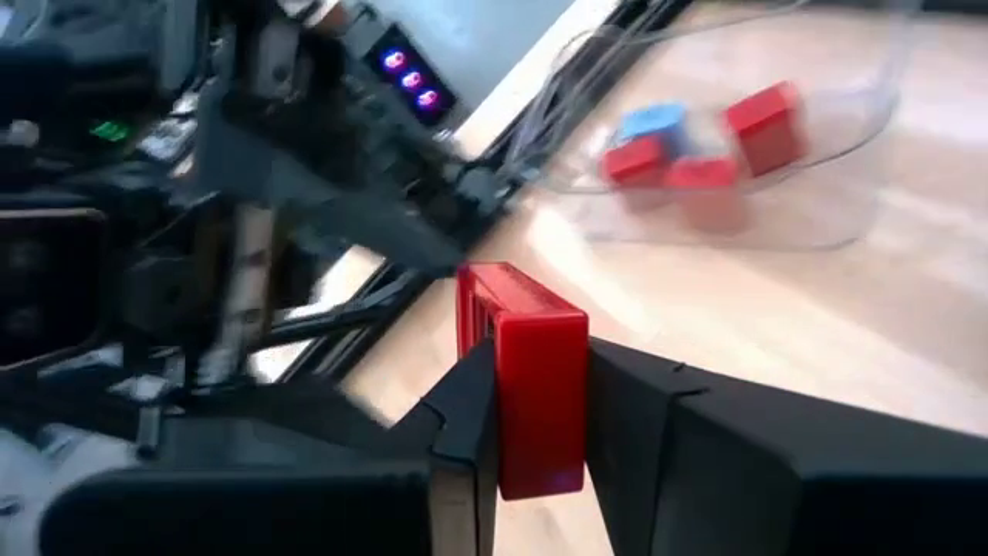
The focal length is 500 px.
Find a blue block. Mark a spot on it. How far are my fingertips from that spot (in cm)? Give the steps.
Where the fingertips would meet: pixel (542, 363), depth ≈ 10.9 cm
Blue block: pixel (656, 121), depth ≈ 41.0 cm
Forward = object depth - fingertip depth = 41.0 - 10.9 = 30.1 cm
Right of the fingertips ≈ 12.3 cm
Down from the fingertips ≈ -14.7 cm
Total distance = √(forward² + right² + down²) = √(30.1² + 12.3² + (-14.7)²) = 35.7 cm
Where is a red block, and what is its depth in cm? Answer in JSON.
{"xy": [763, 116], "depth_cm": 35.3}
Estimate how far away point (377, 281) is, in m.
0.61
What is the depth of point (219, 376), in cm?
17.4
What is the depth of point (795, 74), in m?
0.43
